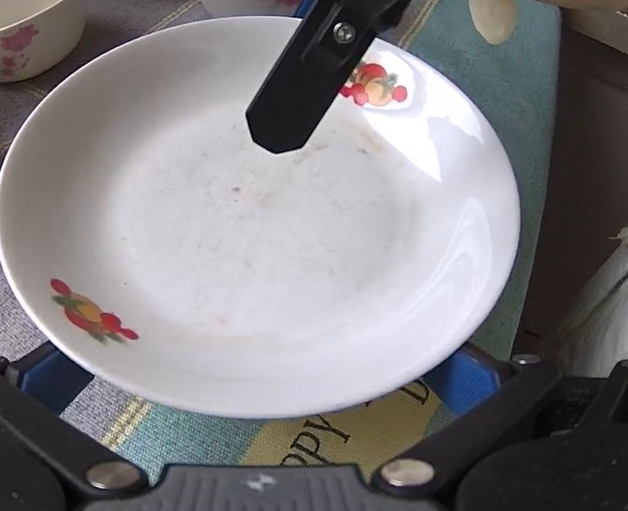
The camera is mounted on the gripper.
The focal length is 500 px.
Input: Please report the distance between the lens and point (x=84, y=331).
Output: 12.2 cm.
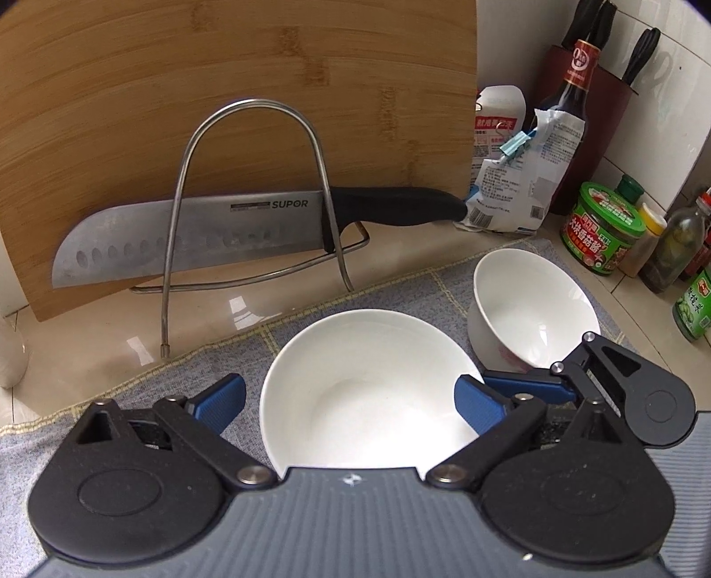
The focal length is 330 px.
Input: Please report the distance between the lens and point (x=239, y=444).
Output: 16.7 cm.
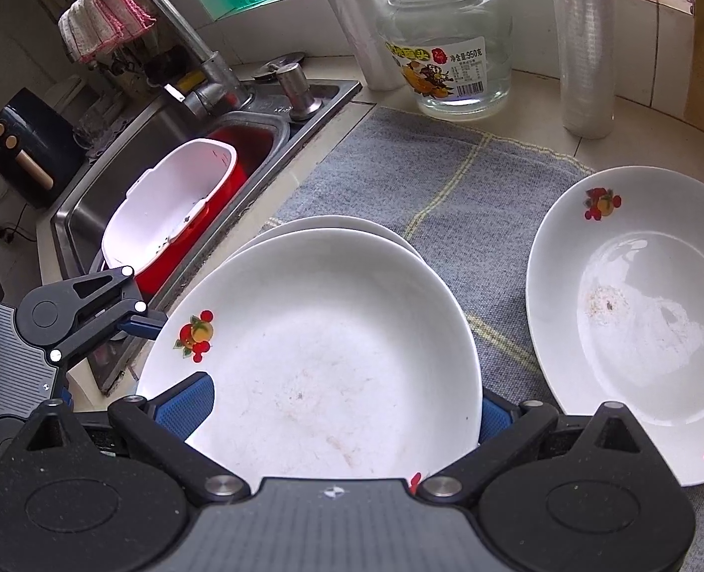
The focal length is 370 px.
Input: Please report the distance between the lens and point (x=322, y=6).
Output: 37.5 cm.
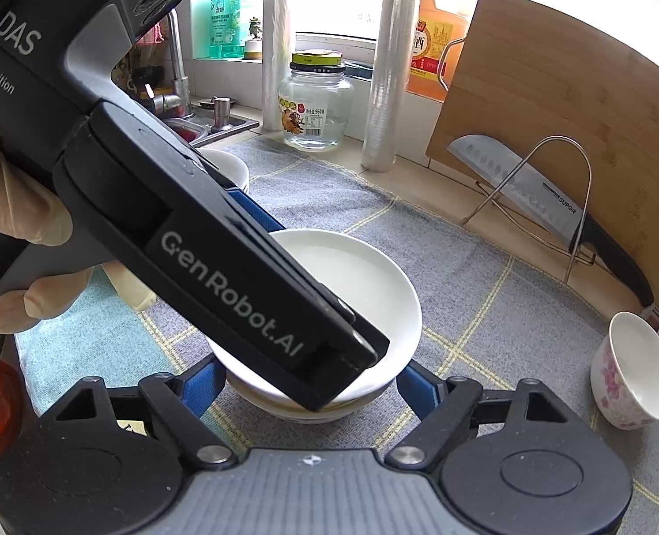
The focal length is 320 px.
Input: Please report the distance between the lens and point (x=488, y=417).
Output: 8.6 cm.
